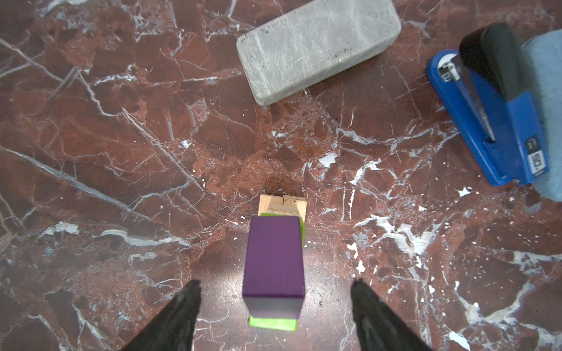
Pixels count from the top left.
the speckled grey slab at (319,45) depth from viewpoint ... 20.2 centimeters
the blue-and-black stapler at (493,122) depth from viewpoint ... 19.5 centimeters
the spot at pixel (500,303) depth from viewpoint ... 22.3 centimeters
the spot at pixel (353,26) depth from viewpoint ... 19.9 centimeters
